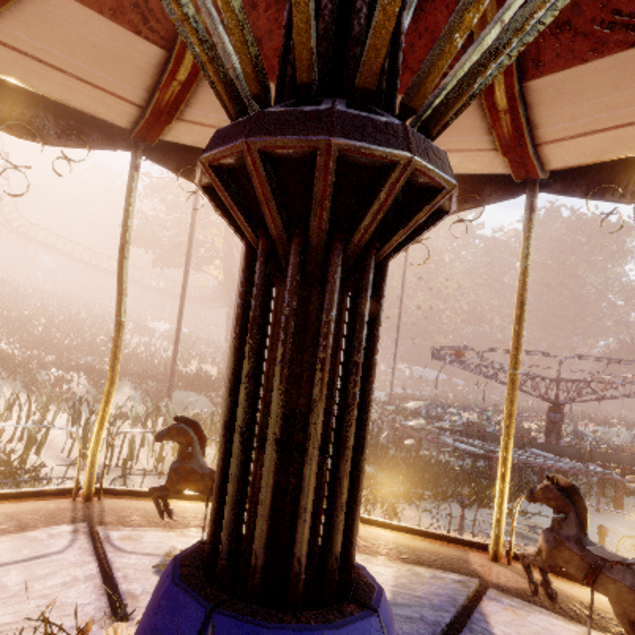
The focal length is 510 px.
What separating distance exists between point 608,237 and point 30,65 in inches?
3122

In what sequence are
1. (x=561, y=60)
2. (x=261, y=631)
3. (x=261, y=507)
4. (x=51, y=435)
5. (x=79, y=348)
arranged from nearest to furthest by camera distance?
(x=261, y=631) < (x=261, y=507) < (x=561, y=60) < (x=51, y=435) < (x=79, y=348)

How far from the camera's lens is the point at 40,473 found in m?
8.21

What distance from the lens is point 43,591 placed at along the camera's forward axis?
2.96 meters

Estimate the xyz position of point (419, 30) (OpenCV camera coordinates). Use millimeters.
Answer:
(612, -1774, 3263)

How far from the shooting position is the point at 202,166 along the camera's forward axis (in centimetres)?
130

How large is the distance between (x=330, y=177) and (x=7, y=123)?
4.16 meters

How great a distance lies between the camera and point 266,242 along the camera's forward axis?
1.31 metres

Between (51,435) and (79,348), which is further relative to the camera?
(79,348)

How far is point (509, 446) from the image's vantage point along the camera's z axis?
456 cm

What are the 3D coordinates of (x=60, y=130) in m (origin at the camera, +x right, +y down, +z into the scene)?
(-2.34, -1.69, 4.45)

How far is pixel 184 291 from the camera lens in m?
14.9

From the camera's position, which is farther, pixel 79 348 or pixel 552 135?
pixel 79 348

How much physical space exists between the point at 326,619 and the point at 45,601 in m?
2.57

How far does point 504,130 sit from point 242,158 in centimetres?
309

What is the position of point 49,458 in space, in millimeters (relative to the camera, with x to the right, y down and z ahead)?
(-5213, 2747, 9304)

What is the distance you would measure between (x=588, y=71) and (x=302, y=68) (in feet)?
8.73

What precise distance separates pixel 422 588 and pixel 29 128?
4.96m

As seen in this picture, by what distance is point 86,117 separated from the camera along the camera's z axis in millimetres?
4587

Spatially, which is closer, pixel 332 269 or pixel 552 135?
pixel 332 269

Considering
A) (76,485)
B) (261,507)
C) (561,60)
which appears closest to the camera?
(261,507)

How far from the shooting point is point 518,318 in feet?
15.3

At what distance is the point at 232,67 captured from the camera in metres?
1.90
